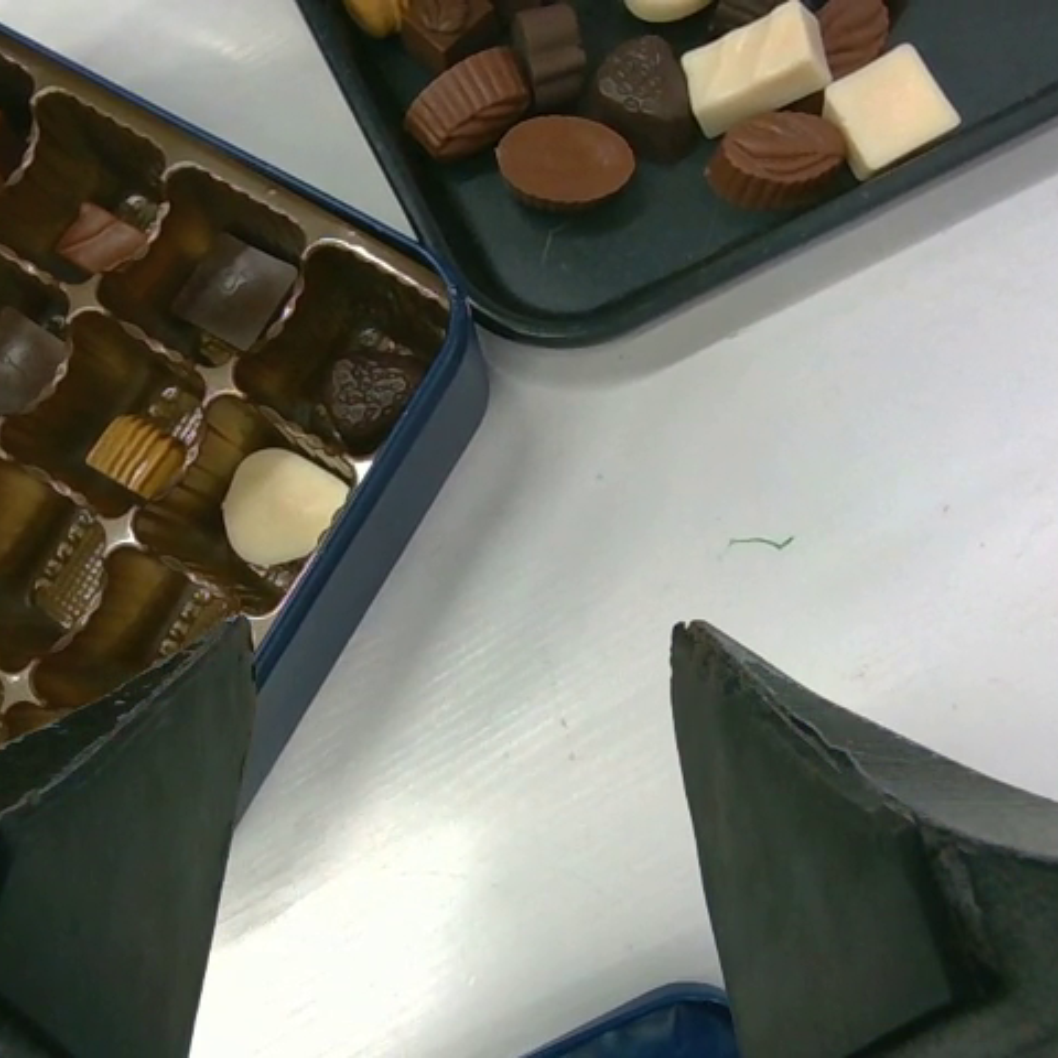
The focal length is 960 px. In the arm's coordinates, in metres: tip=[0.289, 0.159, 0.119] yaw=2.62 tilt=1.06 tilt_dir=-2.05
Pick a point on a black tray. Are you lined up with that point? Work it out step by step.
Black tray: at (574, 276)
Going straight down, the gripper lands at: (498, 662)
Gap right in the image ~ 0.023 m
Gap up in the image ~ 0.109 m
Image right, in the arm's axes = (cos(yaw), sin(yaw)) = (cos(2.62), sin(2.62)) = (-0.867, 0.498)
Image up, in the arm's axes = (-sin(yaw), cos(yaw)) = (-0.498, -0.867)
Move = gap right * image right + gap up * image up = 0.023 * (-0.867, 0.498) + 0.109 * (-0.498, -0.867) = (-0.074, -0.083) m
New position = tip + move = (0.289, 0.159) + (-0.074, -0.083) = (0.215, 0.076) m
Length of the move = sqrt((-0.074)**2 + (-0.083)**2) = 0.111 m
Lined up (within 0.02 m)? 0.111 >= 0.02, so no
